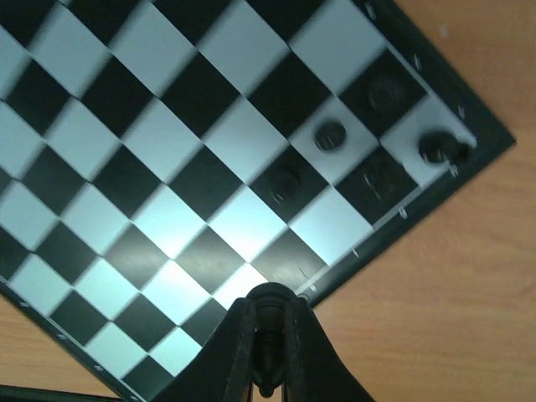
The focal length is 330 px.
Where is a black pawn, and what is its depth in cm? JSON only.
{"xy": [330, 136], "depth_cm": 15.9}
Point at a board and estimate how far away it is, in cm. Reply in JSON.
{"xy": [198, 154], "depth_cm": 17.2}
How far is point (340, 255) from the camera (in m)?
0.18
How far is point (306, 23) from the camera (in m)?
0.15
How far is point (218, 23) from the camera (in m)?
0.16
